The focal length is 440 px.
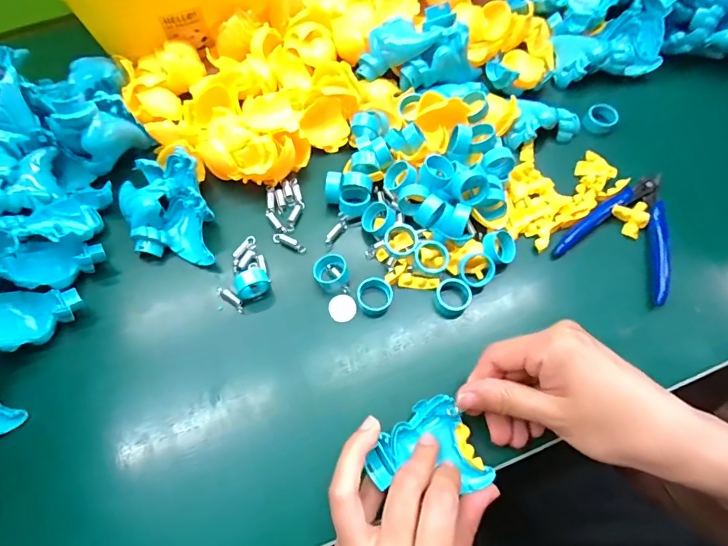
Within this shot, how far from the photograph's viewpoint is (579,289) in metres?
0.347

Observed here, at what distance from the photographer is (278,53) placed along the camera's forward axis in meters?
0.386

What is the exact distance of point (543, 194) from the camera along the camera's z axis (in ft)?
1.209

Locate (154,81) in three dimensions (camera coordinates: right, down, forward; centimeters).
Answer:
(-18.8, -17.2, 37.8)

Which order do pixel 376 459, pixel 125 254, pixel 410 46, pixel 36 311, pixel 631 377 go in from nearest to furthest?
pixel 631 377 < pixel 376 459 < pixel 36 311 < pixel 125 254 < pixel 410 46

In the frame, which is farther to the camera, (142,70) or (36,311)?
(142,70)

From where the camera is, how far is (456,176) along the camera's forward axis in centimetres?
33.7

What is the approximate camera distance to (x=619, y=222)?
1.189 ft

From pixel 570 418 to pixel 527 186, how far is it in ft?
0.659

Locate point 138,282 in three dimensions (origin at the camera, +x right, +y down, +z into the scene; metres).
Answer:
(-0.182, 0.008, 0.340)

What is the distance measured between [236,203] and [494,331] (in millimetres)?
240

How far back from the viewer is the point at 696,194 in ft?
1.656

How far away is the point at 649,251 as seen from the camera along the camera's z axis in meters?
0.352

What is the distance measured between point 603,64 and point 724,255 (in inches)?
10.58

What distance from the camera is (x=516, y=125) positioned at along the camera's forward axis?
385 mm

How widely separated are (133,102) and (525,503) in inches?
18.80

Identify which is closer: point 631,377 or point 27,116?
point 631,377

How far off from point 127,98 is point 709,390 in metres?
0.656

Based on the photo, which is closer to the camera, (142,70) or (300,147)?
(300,147)

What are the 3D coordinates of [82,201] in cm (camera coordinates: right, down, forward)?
(-23.4, -6.0, 34.6)

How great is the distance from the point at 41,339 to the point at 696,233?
656 millimetres

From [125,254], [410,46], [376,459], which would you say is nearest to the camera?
[376,459]

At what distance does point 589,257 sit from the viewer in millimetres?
355
